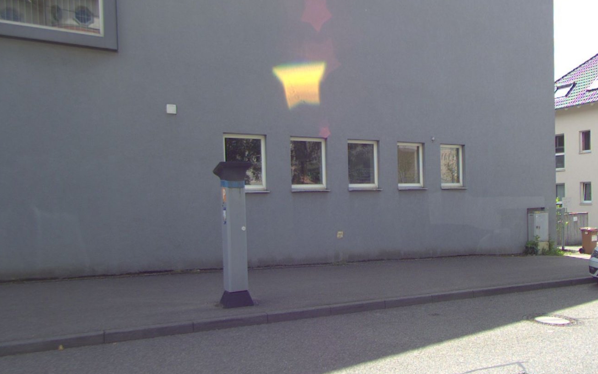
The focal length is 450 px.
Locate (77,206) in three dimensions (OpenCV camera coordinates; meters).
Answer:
(-4.08, 0.35, 8.67)

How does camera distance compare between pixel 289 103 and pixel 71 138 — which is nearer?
pixel 71 138

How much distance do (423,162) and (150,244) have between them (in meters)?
7.50

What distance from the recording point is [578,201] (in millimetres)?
25791

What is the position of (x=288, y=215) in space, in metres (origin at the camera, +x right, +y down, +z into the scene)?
(-0.23, 0.65, 10.65)

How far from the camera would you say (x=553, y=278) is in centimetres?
906

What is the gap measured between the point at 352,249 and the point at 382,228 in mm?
1101

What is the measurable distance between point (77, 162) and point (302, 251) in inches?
197

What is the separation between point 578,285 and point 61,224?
984 cm

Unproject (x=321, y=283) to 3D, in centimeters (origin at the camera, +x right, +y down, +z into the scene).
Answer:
(40, 160, 780)

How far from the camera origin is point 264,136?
1040 centimetres

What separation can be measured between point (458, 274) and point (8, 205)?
843 centimetres

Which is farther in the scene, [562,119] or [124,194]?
[562,119]

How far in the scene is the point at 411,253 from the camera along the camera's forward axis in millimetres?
11985

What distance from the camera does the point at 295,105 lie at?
1075cm

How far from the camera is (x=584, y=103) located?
2552 cm

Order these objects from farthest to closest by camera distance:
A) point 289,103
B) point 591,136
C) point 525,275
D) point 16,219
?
point 591,136 → point 289,103 → point 525,275 → point 16,219

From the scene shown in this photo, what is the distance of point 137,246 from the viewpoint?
9.14m

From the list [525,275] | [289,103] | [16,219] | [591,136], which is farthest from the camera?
[591,136]

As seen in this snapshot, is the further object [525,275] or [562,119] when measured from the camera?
[562,119]

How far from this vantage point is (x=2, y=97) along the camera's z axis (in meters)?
8.24

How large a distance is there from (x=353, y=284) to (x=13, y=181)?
20.2 ft

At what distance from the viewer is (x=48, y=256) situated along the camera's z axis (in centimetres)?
845
